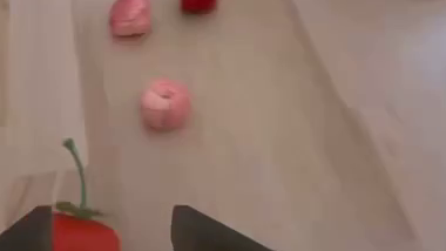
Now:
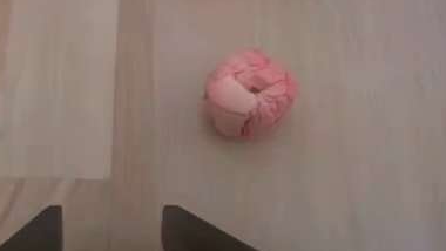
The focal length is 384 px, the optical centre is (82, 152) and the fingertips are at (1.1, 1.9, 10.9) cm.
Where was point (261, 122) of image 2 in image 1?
[173, 115]
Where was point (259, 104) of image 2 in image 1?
[170, 104]
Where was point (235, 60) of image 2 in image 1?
[153, 83]
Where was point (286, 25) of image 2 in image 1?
[181, 65]
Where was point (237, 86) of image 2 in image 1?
[156, 96]
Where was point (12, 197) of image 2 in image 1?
[25, 189]
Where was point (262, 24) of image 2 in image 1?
[167, 66]
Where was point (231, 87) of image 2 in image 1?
[153, 97]
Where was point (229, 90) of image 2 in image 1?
[152, 99]
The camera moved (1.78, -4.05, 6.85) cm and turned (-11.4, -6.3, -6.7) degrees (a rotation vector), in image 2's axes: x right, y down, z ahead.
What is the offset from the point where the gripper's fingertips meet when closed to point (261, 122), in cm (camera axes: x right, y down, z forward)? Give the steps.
Match in image 1: (173, 115)
Lens distortion: small
With the camera's turn undone = (173, 115) rotated by (11.4, 6.3, 6.7) degrees = (232, 47)
Disparity in y = 47 − 122 = -75 px
Pixels from centre = 47 − 152 = -105 px
Depth = (focal length × move down − pixels from centre × move ahead) / disparity = (384 × (-4.05) − (-105) × 6.85) / (-75) = (-1555.2 − (-719.25)) / (-75) = -835.95 / (-75) = 11.1 cm
Right of the camera = (x − centre x) × depth / focal length = (261 − 82) × 11.1 / 384 = 5.2 cm
Down from the camera = (y − centre y) × depth / focal length = (122 − 152) × 11.1 / 384 = -0.9 cm
From the fingertips = (right, down, depth) − fingertips = (5.2, -0.9, 11.1) − (1.1, 1.9, 10.9) = (4.1, -2.8, 0.2) cm
Is that point where the fingertips would close? no
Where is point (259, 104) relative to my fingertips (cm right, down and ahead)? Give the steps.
Match in image 1: (170, 104)
Lens distortion: small
With the camera's turn undone = (170, 104) rotated by (11.4, 6.3, 6.7) degrees = (231, 35)
Disparity in y = 35 − 104 = -69 px
Pixels from centre = 35 − 152 = -117 px
Depth = (focal length × move down − pixels from centre × move ahead) / disparity = (384 × (-4.05) − (-117) × 6.85) / (-69) = (-1555.2 − (-801.45)) / (-69) = -753.75 / (-69) = 10.9 cm
Right of the camera = (x − centre x) × depth / focal length = (259 − 82) × 10.9 / 384 = 5.0 cm
Down from the camera = (y − centre y) × depth / focal length = (104 − 152) × 10.9 / 384 = -1.4 cm
From the fingertips = (right, down, depth) − fingertips = (5.0, -1.4, 10.9) − (1.1, 1.9, 10.9) = (3.9, -3.3, 0.0) cm
Is that point where the fingertips would close? no
